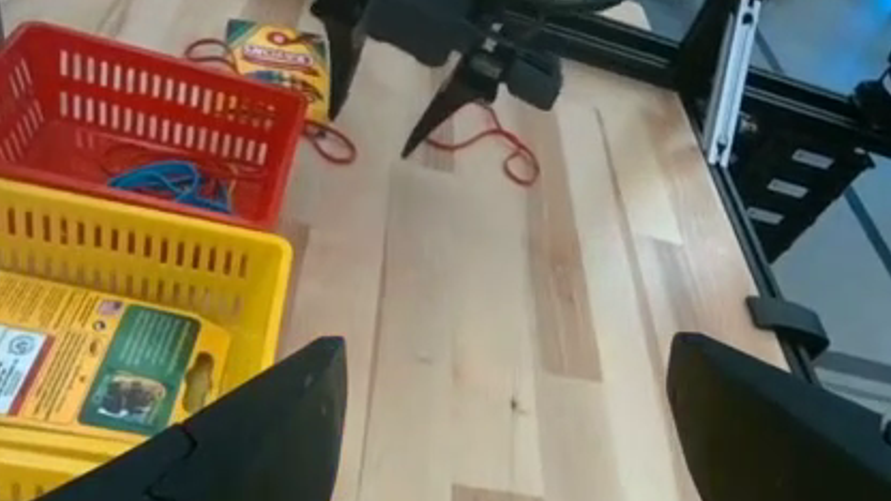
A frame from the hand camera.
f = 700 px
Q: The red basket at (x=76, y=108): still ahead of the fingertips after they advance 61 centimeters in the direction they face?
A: No.
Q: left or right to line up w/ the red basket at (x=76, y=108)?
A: Left, as far as I can tell.
